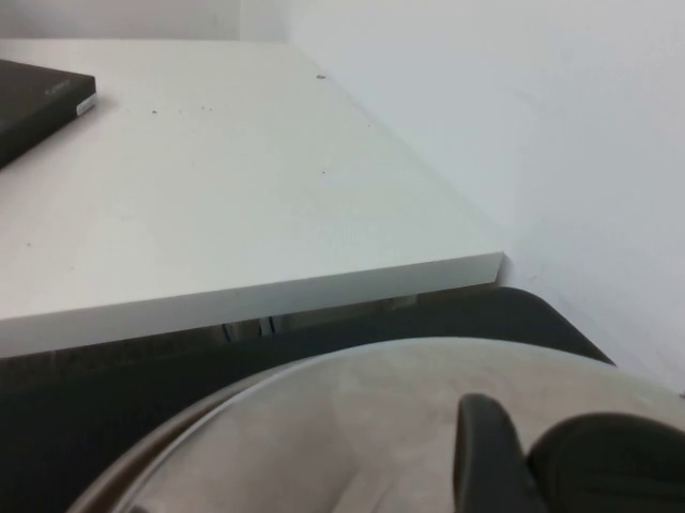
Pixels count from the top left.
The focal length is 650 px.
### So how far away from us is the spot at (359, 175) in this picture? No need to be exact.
~22 inches

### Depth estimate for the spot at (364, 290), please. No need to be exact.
~18 inches

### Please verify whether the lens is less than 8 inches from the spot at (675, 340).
no

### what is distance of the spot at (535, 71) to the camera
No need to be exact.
~18 inches

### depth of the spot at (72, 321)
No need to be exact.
~15 inches

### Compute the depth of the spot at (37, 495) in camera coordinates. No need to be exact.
~11 inches

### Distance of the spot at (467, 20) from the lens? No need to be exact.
~20 inches

